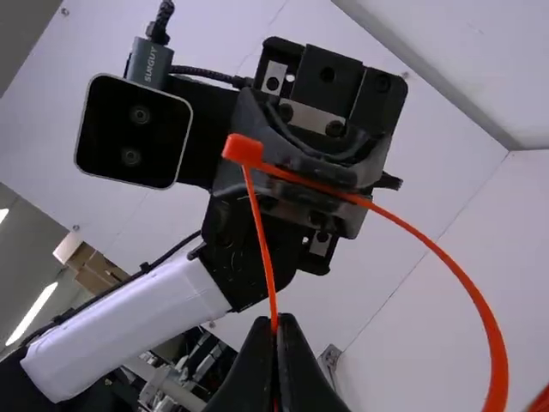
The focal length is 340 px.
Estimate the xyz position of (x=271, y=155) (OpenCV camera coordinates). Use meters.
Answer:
(-0.001, -0.014, 0.088)

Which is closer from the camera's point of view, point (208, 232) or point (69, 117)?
point (208, 232)

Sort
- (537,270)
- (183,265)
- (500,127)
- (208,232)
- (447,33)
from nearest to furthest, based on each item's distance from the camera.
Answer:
(208,232), (183,265), (537,270), (447,33), (500,127)

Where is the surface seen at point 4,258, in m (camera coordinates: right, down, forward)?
(-2.478, 0.446, 3.045)

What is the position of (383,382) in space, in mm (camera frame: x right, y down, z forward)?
(204, 327, 634)

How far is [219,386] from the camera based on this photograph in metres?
1.766

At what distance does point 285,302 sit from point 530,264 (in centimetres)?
49.2

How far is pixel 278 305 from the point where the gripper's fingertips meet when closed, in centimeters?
74.0

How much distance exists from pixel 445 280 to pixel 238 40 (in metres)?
0.663

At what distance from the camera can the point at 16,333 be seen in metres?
3.815

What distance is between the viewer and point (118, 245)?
0.785 m

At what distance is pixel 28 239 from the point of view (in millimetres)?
3181

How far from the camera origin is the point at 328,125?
137 mm

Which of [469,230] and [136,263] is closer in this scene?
[469,230]

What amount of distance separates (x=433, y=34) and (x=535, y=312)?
0.521 m

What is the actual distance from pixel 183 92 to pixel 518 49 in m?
0.615

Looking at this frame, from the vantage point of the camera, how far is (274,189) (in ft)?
0.266

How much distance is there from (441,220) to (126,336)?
731 millimetres

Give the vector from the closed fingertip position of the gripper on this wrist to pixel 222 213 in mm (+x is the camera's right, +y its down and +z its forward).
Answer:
(-24, -33, 56)

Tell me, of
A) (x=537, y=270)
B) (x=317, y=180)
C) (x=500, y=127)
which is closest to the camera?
(x=317, y=180)

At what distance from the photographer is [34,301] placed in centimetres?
387.7

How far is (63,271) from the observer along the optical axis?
4077 mm

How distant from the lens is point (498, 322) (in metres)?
0.503

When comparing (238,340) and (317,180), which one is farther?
(238,340)

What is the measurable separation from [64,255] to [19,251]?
31.86 inches

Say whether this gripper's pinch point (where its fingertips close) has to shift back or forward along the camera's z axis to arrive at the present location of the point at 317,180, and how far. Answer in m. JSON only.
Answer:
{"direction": "back", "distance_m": 0.018}

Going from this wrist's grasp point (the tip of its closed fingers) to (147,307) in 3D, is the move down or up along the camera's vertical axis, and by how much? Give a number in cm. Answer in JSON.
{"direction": "down", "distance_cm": 3.8}
